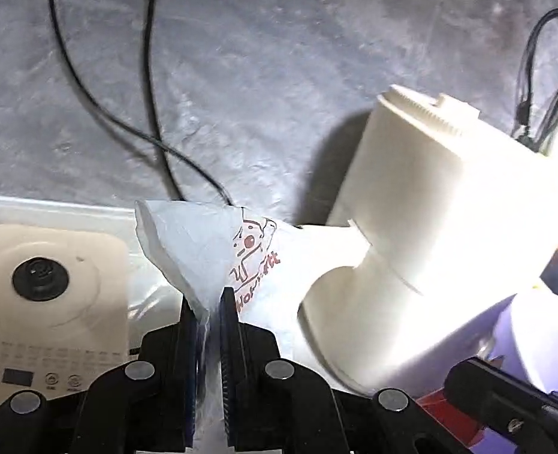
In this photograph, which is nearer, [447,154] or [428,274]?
[447,154]

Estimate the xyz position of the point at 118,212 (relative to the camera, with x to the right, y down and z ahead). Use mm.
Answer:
(-176, -15, 378)

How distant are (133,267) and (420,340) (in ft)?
0.990

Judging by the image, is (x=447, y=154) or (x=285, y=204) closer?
(x=447, y=154)

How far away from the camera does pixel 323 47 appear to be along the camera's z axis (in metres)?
0.348

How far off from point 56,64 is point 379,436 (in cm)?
36.0

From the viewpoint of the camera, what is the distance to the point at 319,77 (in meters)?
0.366

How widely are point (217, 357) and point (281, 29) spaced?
1.039ft

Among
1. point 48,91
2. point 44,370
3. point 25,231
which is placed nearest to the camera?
point 44,370

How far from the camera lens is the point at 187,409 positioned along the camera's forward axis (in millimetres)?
70

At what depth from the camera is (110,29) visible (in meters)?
0.271

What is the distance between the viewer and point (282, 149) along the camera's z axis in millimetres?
403

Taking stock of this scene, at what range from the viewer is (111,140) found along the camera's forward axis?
0.334 meters

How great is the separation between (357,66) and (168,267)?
0.347 metres

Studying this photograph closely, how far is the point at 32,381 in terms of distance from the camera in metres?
0.209

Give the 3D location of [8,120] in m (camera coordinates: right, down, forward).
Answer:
(-0.264, -0.106, 0.281)

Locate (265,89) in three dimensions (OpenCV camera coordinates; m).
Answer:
(-0.011, -0.138, 0.356)

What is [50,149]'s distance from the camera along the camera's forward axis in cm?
31.5

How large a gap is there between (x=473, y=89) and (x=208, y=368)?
0.500 meters

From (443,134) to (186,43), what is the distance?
0.236 m

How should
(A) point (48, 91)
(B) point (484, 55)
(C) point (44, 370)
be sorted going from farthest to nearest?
(B) point (484, 55), (A) point (48, 91), (C) point (44, 370)

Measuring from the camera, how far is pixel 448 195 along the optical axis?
240 millimetres

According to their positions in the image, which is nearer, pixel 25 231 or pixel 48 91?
pixel 48 91
